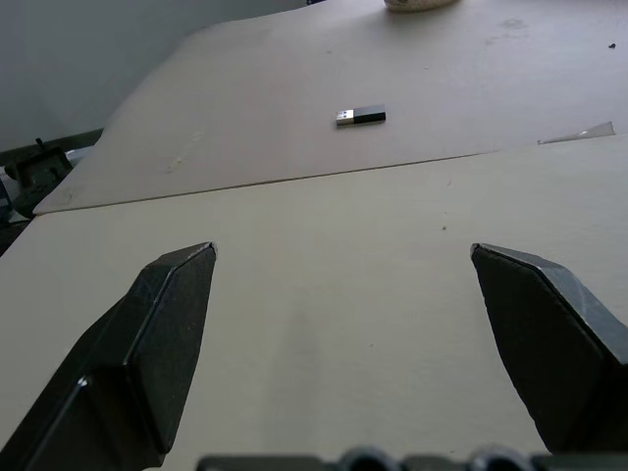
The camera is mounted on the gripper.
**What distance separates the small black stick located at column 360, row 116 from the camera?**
26.4 cm.

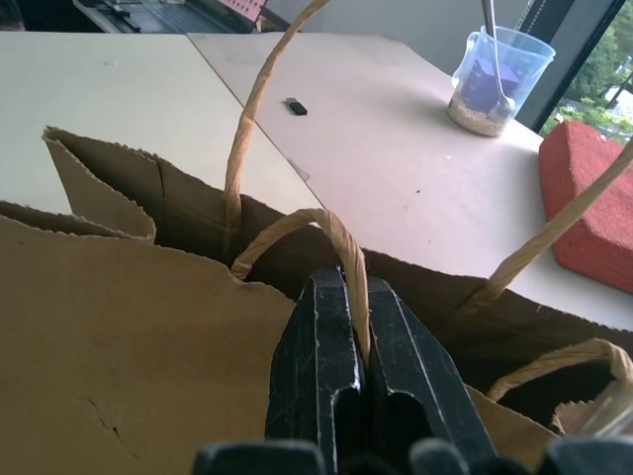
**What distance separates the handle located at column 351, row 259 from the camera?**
7.4 cm.

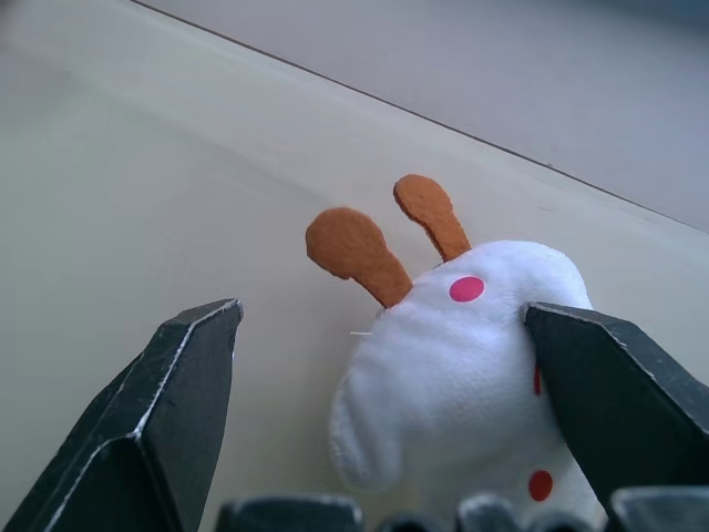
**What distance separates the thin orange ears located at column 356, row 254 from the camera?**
11.1 cm.

